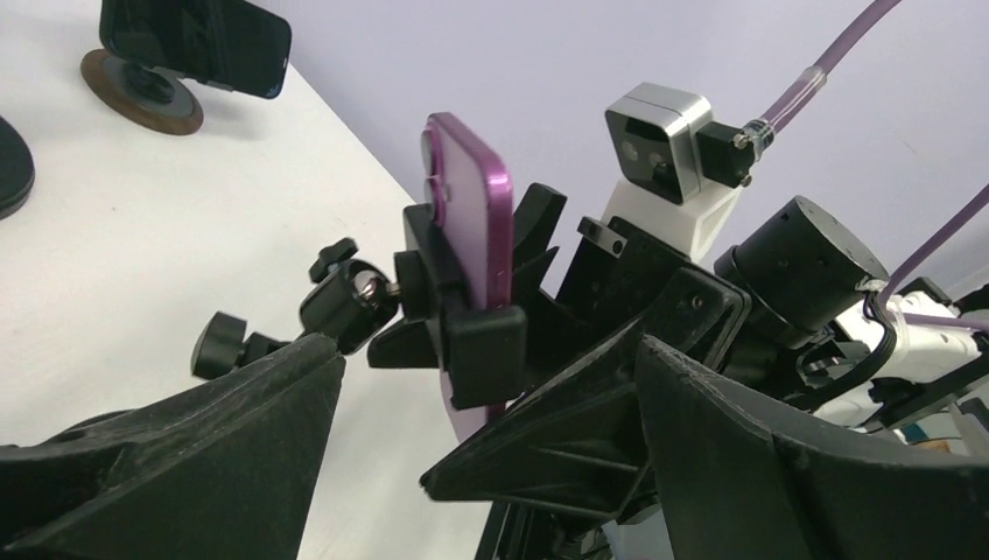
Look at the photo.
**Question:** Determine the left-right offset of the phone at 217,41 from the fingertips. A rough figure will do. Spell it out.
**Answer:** Nine inches to the left.

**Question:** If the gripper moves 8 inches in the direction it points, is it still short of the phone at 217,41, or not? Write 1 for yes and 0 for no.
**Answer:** 1

